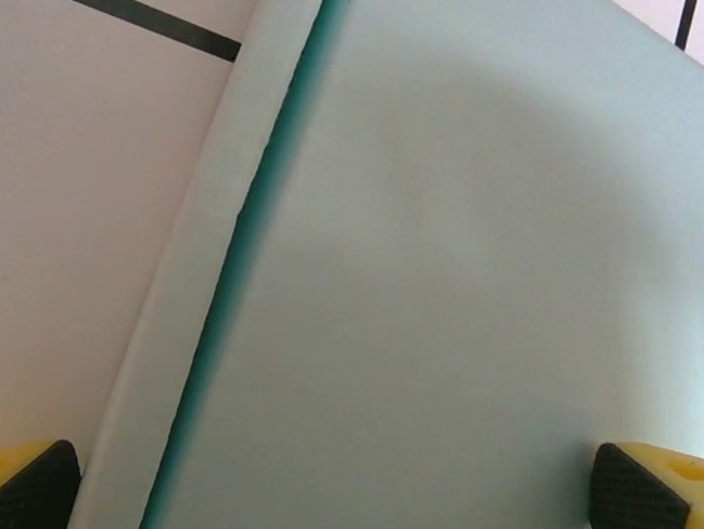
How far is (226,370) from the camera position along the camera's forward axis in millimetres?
70

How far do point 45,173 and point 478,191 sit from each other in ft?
0.230

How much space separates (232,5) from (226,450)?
0.078m

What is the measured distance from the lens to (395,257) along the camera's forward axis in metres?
0.080

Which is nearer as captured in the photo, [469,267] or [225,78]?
[469,267]

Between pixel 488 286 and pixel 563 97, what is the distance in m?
0.031

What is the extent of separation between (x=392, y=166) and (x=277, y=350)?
2.9cm

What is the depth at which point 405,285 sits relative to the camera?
0.081 m

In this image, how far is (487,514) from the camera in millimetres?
89

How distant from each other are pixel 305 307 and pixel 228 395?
0.047 feet

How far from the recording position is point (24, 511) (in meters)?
0.078

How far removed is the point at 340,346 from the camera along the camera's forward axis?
3.02 inches

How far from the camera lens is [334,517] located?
78 millimetres

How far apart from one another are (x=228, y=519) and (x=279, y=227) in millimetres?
36

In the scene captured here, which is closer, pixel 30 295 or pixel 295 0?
pixel 295 0

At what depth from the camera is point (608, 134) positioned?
9.2 centimetres

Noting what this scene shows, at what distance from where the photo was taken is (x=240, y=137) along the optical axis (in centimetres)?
6.9

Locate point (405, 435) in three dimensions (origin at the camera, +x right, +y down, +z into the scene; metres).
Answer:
(0.007, 0.024, 0.082)

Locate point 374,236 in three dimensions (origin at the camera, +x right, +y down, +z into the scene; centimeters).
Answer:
(0.3, -0.4, 7.9)

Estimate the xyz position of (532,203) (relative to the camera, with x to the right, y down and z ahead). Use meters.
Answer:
(0.027, -0.009, 0.089)
